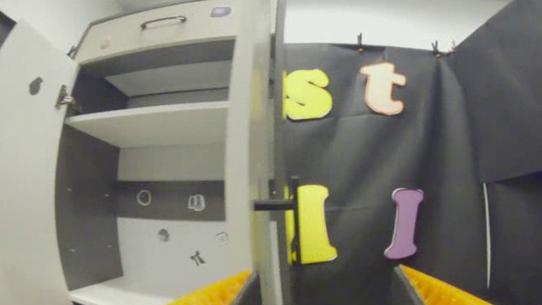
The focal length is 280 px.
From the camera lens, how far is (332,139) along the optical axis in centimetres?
96.0

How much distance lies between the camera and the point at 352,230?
85.6 centimetres

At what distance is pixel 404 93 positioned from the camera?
976 mm

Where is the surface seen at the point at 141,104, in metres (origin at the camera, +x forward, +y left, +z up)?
(0.770, 0.407, 0.168)

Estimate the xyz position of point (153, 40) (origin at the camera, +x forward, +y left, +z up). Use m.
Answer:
(0.514, 0.268, 0.274)

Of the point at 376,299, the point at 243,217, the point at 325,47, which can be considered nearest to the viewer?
the point at 243,217

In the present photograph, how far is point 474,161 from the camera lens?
824 mm

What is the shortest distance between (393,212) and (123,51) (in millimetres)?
969

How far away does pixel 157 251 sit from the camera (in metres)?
0.679

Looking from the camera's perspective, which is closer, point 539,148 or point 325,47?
point 539,148

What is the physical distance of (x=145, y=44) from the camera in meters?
0.512

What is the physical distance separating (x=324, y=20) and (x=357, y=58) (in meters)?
0.319

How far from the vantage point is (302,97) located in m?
1.016

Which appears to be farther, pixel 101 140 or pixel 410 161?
pixel 410 161

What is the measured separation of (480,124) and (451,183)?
0.963ft

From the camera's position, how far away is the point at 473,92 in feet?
2.790

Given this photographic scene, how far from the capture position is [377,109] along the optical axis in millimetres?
964

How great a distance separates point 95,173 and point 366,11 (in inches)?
55.10

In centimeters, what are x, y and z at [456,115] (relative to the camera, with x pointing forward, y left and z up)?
(88.7, -71.7, 17.6)

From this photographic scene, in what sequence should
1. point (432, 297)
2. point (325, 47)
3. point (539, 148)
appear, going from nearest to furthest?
point (432, 297) → point (539, 148) → point (325, 47)

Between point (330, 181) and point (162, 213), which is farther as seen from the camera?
point (330, 181)

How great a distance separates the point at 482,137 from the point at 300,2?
1.153 metres

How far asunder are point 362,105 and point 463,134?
42.7 centimetres
